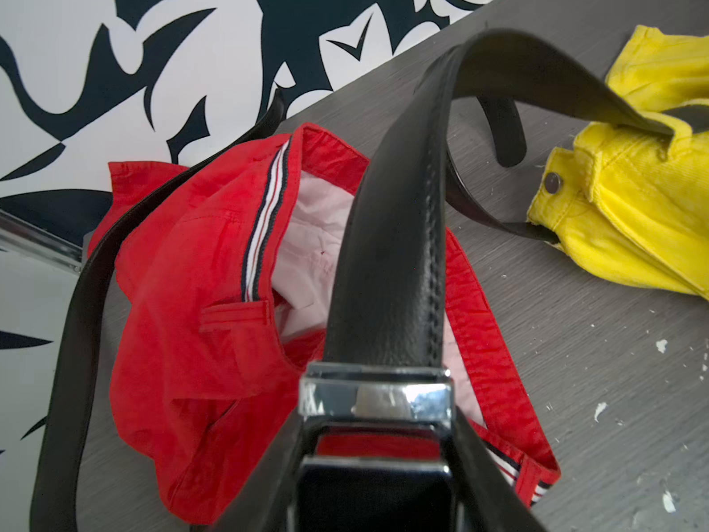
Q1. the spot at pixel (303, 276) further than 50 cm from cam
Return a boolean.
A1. false

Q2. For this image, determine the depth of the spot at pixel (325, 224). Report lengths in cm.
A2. 28.4 cm

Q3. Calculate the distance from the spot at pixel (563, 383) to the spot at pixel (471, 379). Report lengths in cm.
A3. 7.5 cm

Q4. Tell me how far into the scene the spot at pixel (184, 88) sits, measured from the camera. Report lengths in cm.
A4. 44.1 cm

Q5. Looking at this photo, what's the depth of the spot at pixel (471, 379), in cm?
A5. 26.0 cm

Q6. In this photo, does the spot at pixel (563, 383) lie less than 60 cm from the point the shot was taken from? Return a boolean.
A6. true

